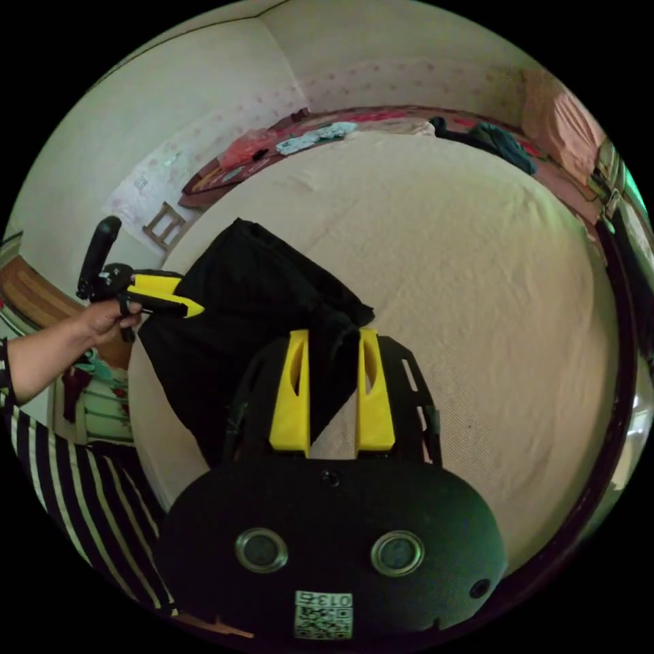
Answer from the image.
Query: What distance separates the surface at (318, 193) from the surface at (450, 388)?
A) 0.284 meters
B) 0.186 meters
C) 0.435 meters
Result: C
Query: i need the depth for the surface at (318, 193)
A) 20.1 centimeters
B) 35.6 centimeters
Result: B
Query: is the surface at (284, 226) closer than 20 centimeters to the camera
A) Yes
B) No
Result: B
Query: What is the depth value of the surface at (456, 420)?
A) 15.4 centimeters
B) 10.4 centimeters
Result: A
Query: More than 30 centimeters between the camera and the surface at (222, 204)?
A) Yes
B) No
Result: A
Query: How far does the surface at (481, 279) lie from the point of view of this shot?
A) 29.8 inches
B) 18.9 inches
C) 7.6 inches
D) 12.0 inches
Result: C
